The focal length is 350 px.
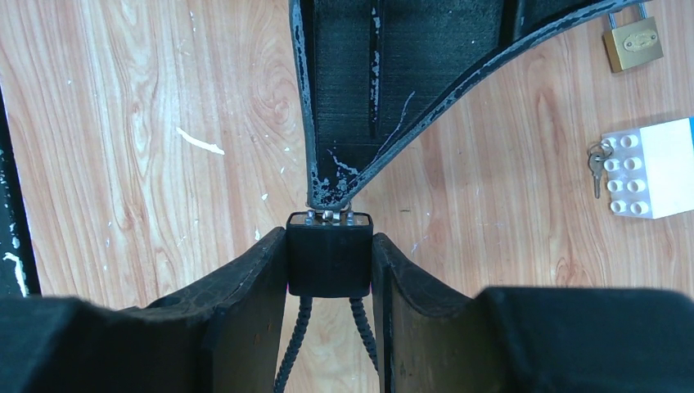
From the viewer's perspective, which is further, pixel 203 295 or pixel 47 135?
pixel 47 135

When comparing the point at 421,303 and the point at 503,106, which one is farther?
the point at 503,106

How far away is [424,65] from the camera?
0.345 feet

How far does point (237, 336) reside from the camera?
7.5 cm

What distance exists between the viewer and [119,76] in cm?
22.1

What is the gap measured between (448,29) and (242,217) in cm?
17.7

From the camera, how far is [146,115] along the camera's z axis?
0.735 ft

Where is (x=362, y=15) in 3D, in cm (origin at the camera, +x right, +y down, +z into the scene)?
(0.5, -5.1, 10.0)

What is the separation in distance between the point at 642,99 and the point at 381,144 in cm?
27.4

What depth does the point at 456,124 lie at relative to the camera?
252 millimetres

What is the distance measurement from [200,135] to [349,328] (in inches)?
6.53

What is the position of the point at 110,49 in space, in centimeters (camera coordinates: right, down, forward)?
(-14.8, -9.2, 22.0)

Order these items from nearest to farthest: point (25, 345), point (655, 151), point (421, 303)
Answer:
point (25, 345) → point (421, 303) → point (655, 151)

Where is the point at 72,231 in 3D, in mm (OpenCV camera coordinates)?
(-172, 23, 220)

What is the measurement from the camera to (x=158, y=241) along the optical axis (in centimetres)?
22.8

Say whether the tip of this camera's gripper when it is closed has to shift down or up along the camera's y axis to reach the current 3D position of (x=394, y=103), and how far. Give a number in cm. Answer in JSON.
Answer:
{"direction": "up", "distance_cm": 4.7}

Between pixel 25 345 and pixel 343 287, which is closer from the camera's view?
pixel 25 345

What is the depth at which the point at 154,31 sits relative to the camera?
0.732 feet

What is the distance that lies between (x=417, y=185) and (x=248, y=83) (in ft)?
0.442

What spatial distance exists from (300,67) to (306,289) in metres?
0.081

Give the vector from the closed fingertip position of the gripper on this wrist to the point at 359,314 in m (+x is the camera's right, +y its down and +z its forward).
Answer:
(0.013, 0.033, 0.000)

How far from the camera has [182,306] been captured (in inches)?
2.71

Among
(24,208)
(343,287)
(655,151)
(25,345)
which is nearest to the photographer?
(25,345)

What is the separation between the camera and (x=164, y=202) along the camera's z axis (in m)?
0.227

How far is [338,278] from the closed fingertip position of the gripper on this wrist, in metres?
0.021

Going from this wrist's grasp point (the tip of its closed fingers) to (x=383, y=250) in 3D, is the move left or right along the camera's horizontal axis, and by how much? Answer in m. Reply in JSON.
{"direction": "right", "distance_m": 0.019}

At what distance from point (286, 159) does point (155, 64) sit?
103 mm
